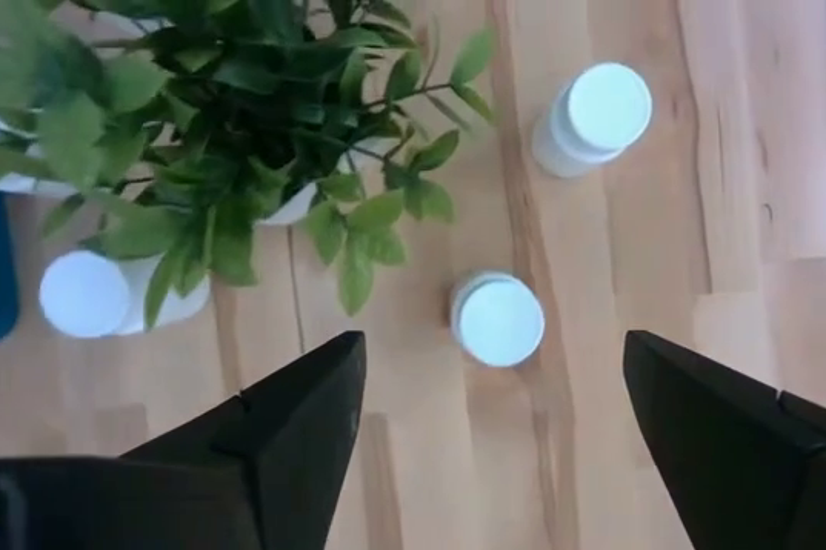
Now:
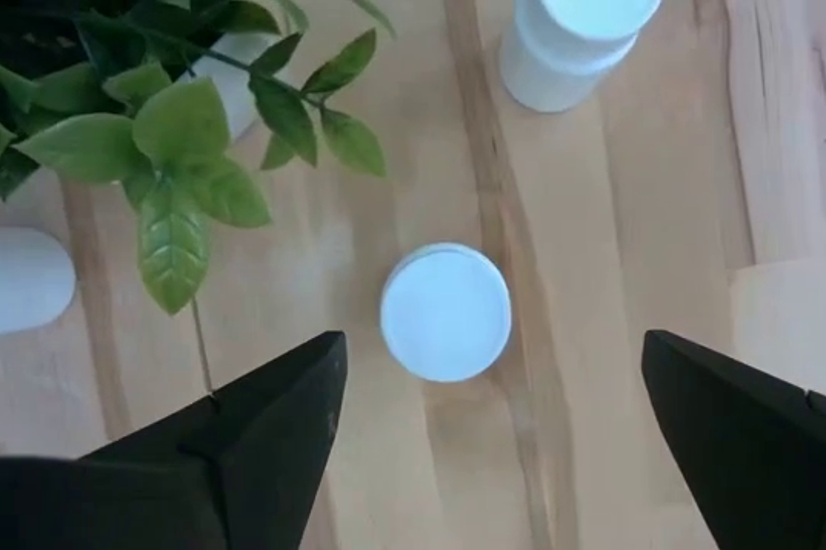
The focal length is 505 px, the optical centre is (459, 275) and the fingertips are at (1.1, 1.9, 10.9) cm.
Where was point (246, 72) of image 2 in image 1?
[381, 161]
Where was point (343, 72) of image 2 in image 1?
[436, 158]
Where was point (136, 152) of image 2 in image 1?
[335, 221]
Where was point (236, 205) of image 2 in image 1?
[385, 250]
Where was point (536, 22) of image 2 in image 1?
[564, 128]
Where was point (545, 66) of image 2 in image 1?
[567, 154]
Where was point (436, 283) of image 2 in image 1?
[498, 301]
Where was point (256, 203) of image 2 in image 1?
[397, 249]
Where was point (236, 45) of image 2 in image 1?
[375, 144]
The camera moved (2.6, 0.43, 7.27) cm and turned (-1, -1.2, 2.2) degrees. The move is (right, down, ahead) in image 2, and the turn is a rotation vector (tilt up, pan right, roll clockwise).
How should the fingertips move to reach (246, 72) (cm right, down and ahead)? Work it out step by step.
Same point in image 1: (381, 161)
Lens distortion: small
With the camera's turn undone = (381, 161) rotated by (1, 1.2, -2.2) degrees = (387, 155)
Parallax in x = 387 - 246 = 141 px
Pixels from centre = 387 - 459 = -72 px
Depth = (focal length * move right - pixels from centre * move ahead) / parallax = (505 * 2.6 - (-72) * 7.27) / 141 = (1313 - (-523.44)) / 141 = 1836.44 / 141 = 13.0 cm
Right of the camera = (x - centre x) * depth / focal length = (246 - 459) * 13.0 / 505 = -5.5 cm
Down from the camera = (y - centre y) * depth / focal length = (72 - 275) * 13.0 / 505 = -5.2 cm
Offset = (right, down, depth) - fingertips = (-5.5, -5.2, 13.0) - (1.1, 1.9, 10.9) = (-6.6, -7.1, 2.1) cm
Would the fingertips close on that exact spot? no
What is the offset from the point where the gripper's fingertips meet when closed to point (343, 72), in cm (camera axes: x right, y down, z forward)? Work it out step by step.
Same point in image 1: (436, 158)
Lens distortion: small
With the camera's turn undone = (436, 158) rotated by (1, 1.2, -2.2) degrees = (442, 150)
Parallax in x = 442 - 343 = 99 px
Pixels from centre = 442 - 459 = -17 px
Depth = (focal length * move right - pixels from centre * move ahead) / parallax = (505 * 2.6 - (-17) * 7.27) / 99 = (1313 - (-123.59)) / 99 = 1436.59 / 99 = 14.5 cm
Right of the camera = (x - centre x) * depth / focal length = (343 - 459) * 14.5 / 505 = -3.3 cm
Down from the camera = (y - centre y) * depth / focal length = (72 - 275) * 14.5 / 505 = -5.8 cm
Offset = (right, down, depth) - fingertips = (-3.3, -5.8, 14.5) - (1.1, 1.9, 10.9) = (-4.4, -7.7, 3.6) cm
Would the fingertips close on that exact spot? no
